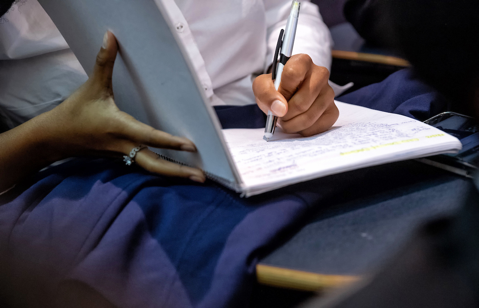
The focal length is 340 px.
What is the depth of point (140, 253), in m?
0.302
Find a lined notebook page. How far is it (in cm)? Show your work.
Position in the image: (332, 147)
Edges: (236, 162), (454, 138)
Size in pixels = √((454 - 236)² + (162 - 138)²) = 219 px
Physical size ≈ 21.0 cm
Distance from the camera = focal length × physical size / size in pixels = 340 × 21.0 / 219 = 32.6 cm
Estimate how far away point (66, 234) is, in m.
0.330
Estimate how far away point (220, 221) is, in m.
0.295
